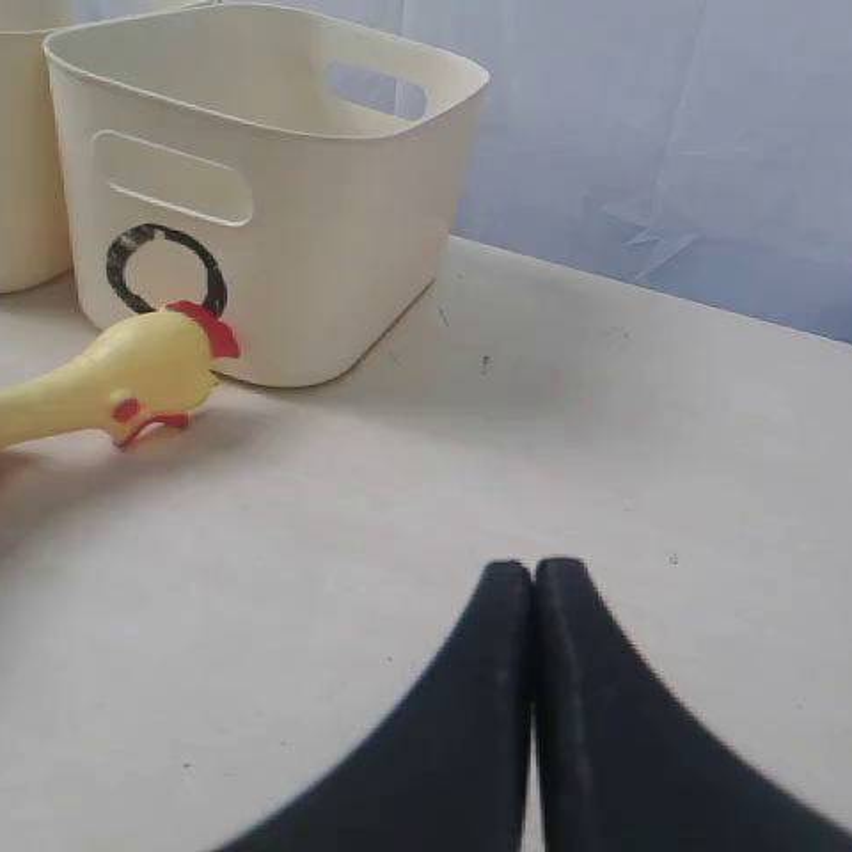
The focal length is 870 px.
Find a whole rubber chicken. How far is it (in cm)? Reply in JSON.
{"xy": [142, 373], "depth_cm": 37.8}
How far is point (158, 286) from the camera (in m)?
0.44
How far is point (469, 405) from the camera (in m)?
0.48
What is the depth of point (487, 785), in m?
0.07
